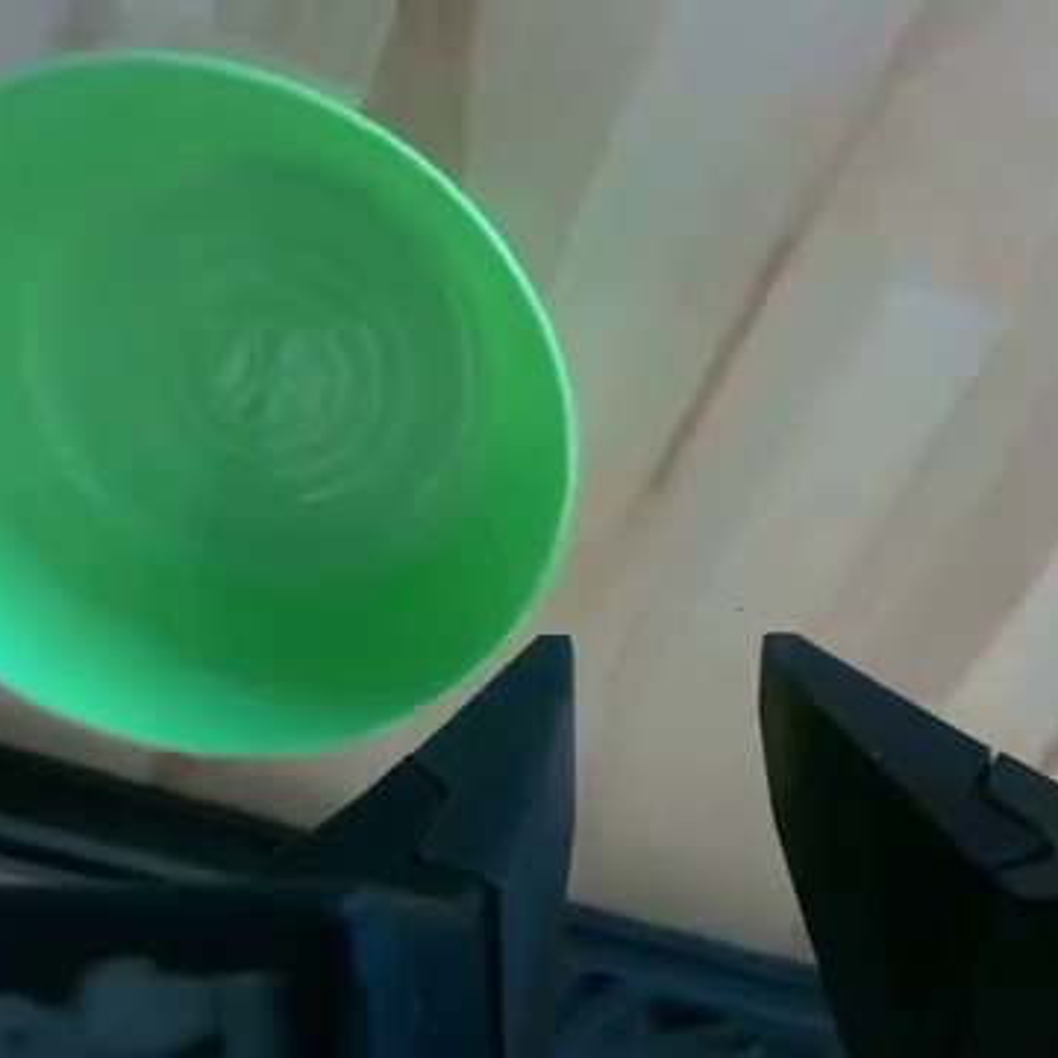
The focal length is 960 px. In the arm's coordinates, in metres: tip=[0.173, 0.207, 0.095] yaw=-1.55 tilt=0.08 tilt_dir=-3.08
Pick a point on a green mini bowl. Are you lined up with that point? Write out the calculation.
Green mini bowl: pixel (186, 398)
Where the gripper would land: (648, 405)
Gap right in the image ≈ -0.092 m
Gap up in the image ≈ 0.005 m
Image right, in the arm's axes = (cos(yaw), sin(yaw)) = (cos(-1.55), sin(-1.55)) = (0.021, -1.000)
Image up, in the arm's axes = (-sin(yaw), cos(yaw)) = (1.000, 0.021)
Move = gap right × image right + gap up × image up = -0.092 × (0.021, -1.000) + 0.005 × (1.000, 0.021) = (0.003, 0.092) m
Goal = tip + move = (0.173, 0.207) + (0.003, 0.092) = (0.176, 0.299) m
Distance to move = √(0.003² + 0.092²) = 0.092 m
Lined up (within 0.02 m)? 0.092 ≥ 0.02, so no
